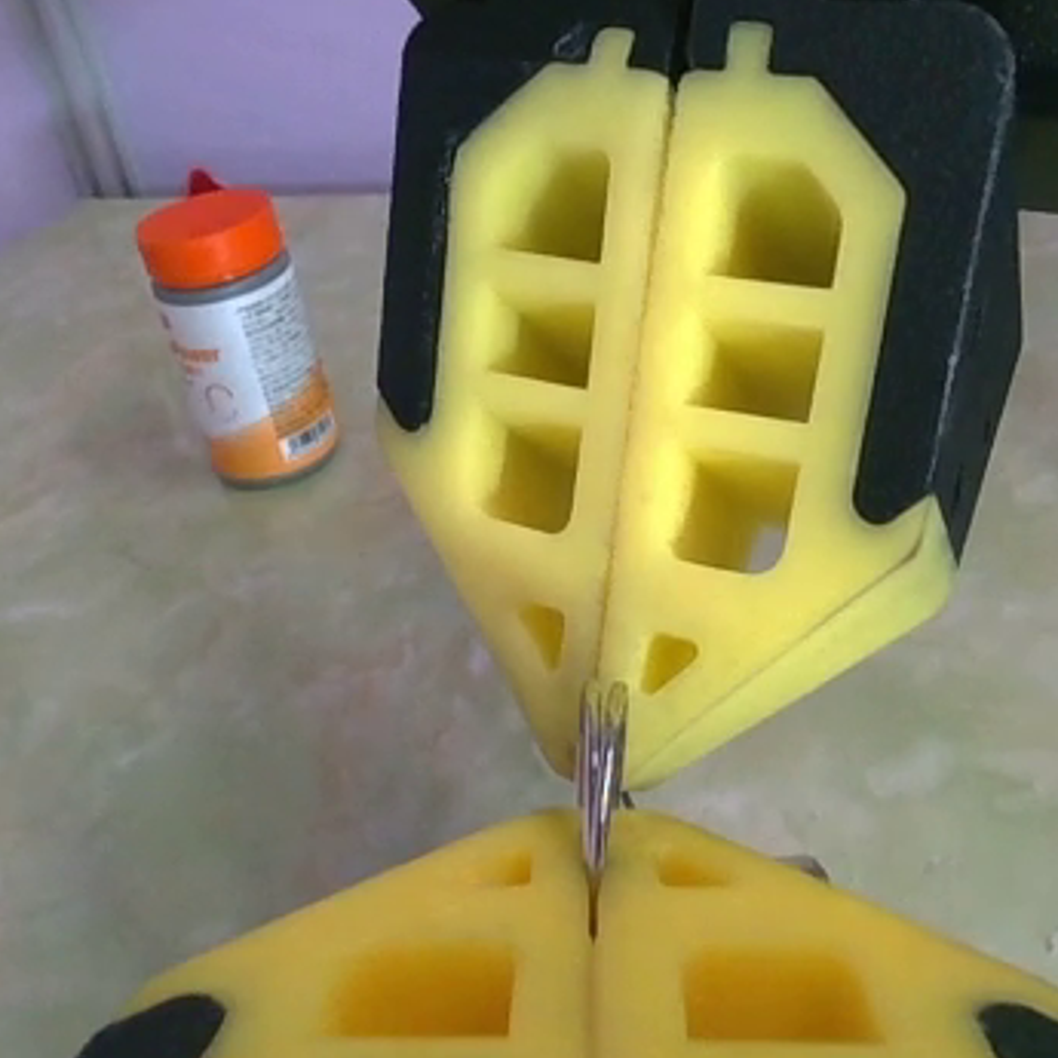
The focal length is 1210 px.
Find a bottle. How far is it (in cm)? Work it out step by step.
Position in the image: (216, 246)
Edges: (195, 194), (287, 480)
Apparent size = sqrt((287 - 195)**2 + (480 - 194)**2) = 300 px
Actual size ~ 11.6 cm
Distance = focal length * actual size / apparent size = 1210 * 11.6 / 300 = 46.8 cm
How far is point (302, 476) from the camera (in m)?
0.488
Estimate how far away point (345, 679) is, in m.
0.383
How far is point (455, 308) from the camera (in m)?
0.109
